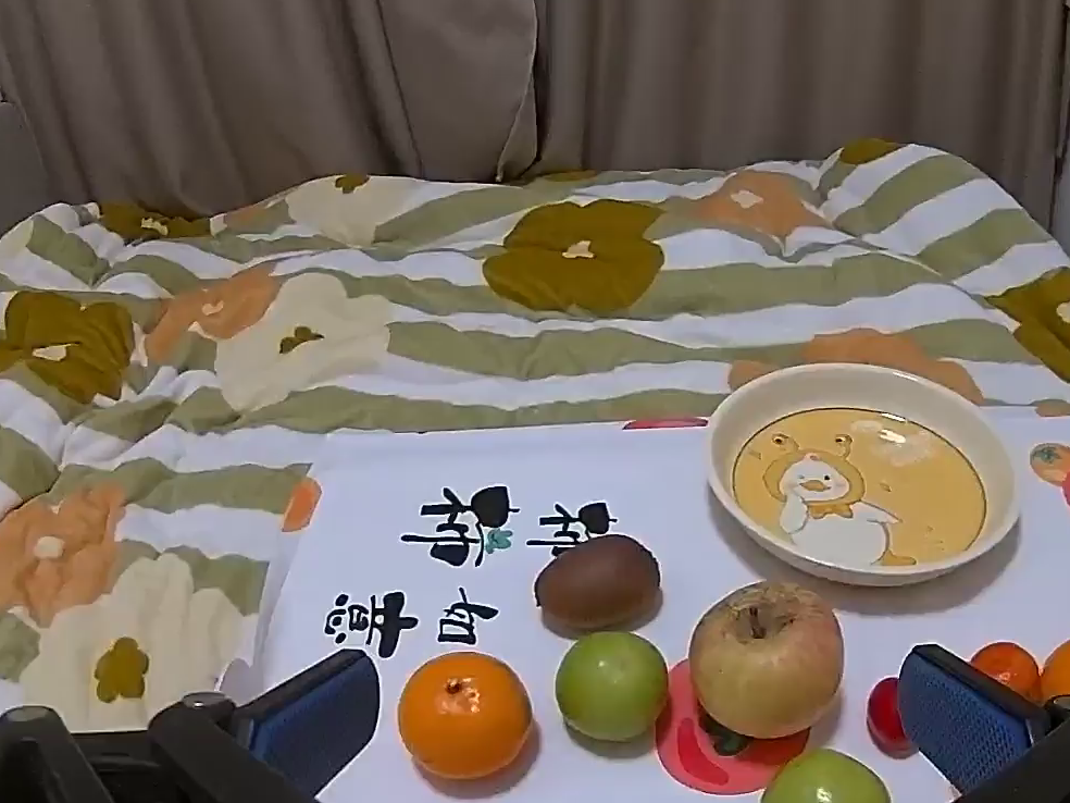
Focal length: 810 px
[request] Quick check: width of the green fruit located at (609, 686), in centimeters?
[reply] Best guess: 5.0 cm.
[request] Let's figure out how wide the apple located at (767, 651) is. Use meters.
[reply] My estimate is 0.068 m.
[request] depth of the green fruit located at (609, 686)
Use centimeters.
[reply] Roughly 35.1 cm.
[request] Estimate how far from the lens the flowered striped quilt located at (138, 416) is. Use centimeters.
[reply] The flowered striped quilt located at (138, 416) sits about 90.2 cm away.
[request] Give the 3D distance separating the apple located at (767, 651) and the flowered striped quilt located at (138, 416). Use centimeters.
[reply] It comes to 91.0 cm.
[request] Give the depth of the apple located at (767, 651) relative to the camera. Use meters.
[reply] Its depth is about 0.338 m.
